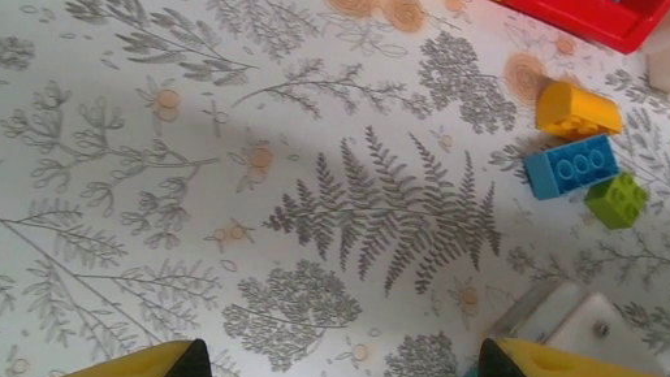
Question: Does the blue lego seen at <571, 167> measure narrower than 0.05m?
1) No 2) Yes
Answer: 2) Yes

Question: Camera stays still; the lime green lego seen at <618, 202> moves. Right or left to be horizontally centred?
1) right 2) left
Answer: 2) left

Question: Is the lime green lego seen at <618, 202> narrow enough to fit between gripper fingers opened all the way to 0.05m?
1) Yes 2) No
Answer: 1) Yes

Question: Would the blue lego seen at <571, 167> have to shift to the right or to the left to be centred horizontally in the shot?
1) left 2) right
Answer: 1) left

